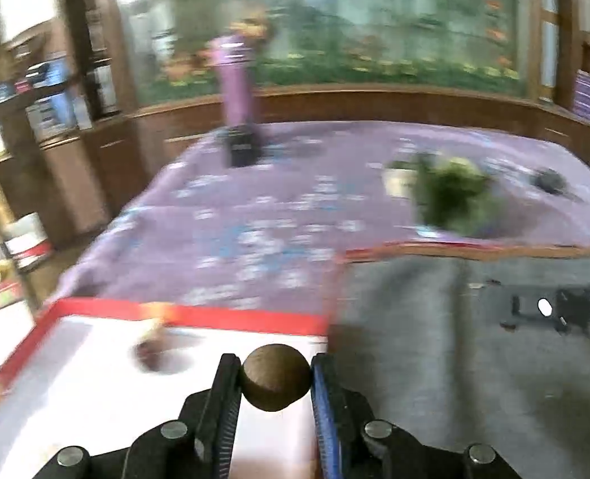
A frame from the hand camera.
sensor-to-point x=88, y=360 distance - 24.6 cm
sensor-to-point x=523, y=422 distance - 17.6 cm
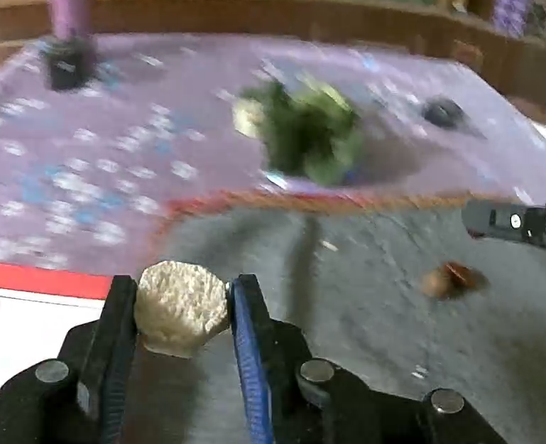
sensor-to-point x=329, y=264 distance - 33.3 cm
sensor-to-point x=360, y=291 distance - 31.6 cm
